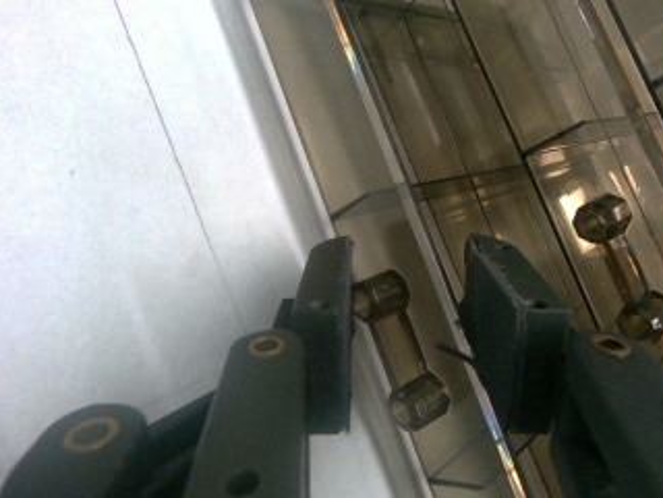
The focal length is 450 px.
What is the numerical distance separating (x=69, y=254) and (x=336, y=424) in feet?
0.202

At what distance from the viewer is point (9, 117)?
0.093 meters

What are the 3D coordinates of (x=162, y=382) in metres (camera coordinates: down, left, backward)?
(0.027, 0.034, -0.093)

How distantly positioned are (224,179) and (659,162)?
10.0cm

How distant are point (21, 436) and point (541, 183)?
123mm

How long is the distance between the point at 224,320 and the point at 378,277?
3.6 cm

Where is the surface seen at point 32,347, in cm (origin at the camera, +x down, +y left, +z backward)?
(1.7, 5.3, -8.4)

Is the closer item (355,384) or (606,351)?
(606,351)

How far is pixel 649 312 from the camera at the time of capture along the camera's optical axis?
97 millimetres

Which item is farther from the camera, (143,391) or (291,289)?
(291,289)

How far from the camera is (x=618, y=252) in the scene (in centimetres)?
9.9

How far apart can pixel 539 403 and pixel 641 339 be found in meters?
0.045

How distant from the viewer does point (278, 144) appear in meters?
0.124

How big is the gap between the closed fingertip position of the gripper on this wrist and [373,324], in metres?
0.025

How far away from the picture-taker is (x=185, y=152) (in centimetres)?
11.0

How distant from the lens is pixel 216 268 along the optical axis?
10.5 centimetres

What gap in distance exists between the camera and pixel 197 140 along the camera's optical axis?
0.112 meters

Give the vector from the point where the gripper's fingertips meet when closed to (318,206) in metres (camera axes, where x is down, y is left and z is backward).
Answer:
(-0.017, 0.022, -0.007)

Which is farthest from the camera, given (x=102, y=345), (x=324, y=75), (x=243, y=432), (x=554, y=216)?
(x=324, y=75)

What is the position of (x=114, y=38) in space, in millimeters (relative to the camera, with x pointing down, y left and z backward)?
(-49, 50, -109)

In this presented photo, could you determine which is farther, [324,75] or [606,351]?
[324,75]

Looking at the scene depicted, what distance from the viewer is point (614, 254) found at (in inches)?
3.93

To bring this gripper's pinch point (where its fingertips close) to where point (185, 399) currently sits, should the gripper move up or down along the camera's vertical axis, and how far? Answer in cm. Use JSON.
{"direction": "down", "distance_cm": 2.4}

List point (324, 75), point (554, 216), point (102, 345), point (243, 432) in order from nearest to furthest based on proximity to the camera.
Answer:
point (243, 432) → point (102, 345) → point (554, 216) → point (324, 75)

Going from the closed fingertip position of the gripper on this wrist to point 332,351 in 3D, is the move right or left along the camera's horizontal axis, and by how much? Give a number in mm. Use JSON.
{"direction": "left", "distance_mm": 18}

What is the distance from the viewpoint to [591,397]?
0.188 ft

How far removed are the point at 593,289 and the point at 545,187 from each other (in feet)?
0.094
